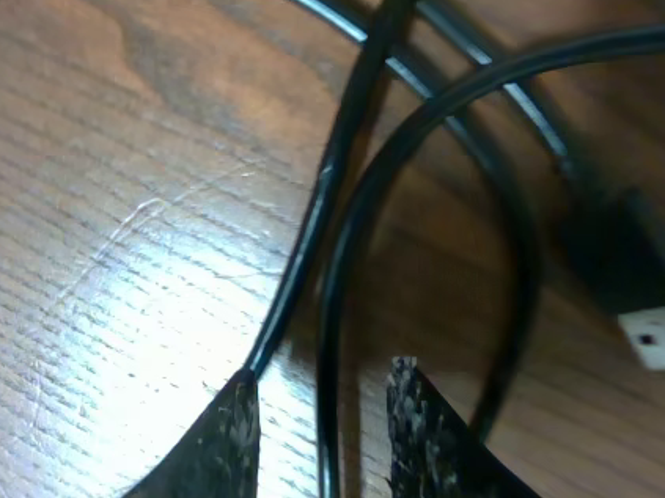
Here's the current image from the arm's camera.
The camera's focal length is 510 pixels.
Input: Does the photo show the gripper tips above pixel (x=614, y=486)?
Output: yes
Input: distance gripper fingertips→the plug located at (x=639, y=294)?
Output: 6.7 cm
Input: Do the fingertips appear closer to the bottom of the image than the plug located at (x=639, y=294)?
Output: yes
